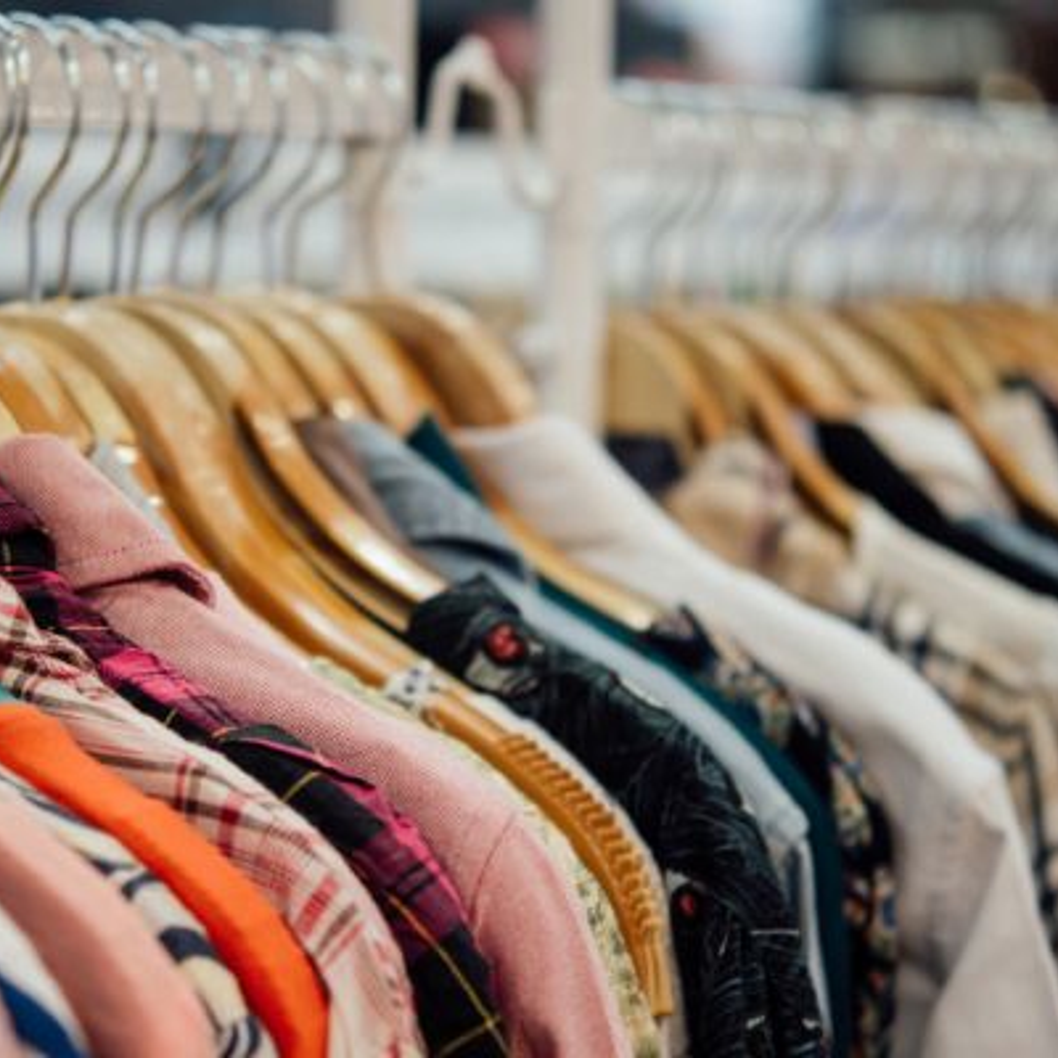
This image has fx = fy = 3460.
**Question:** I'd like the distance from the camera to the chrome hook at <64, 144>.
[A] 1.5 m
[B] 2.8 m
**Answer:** [A] 1.5 m

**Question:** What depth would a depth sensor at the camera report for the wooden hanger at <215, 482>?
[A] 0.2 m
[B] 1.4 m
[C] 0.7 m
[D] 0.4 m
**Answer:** [B] 1.4 m

